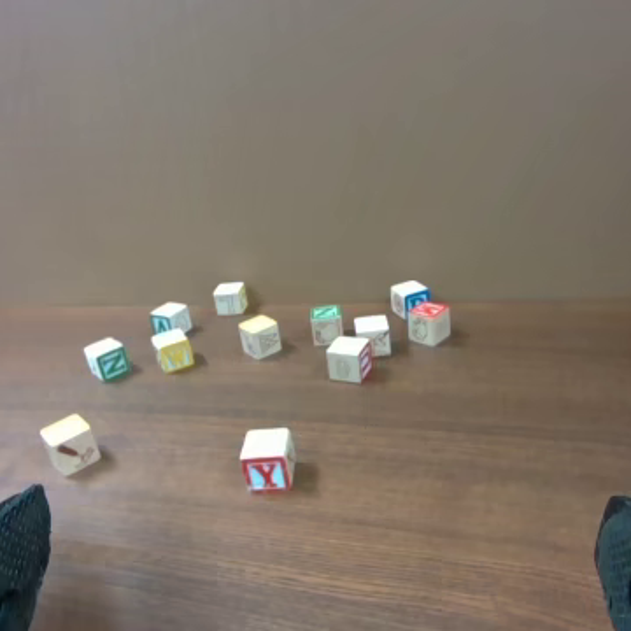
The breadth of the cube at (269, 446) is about 3.6 cm.
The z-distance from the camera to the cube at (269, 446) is 38.3 cm.
